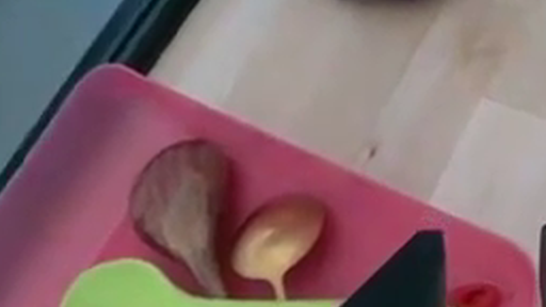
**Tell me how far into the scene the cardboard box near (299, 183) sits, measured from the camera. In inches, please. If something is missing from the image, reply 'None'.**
None

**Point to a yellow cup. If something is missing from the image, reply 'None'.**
None

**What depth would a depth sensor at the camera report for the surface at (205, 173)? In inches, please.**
About 15 in.

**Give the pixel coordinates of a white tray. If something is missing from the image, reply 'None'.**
None

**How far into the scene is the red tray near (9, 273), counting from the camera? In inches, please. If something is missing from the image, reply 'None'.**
Depth: 16 in.

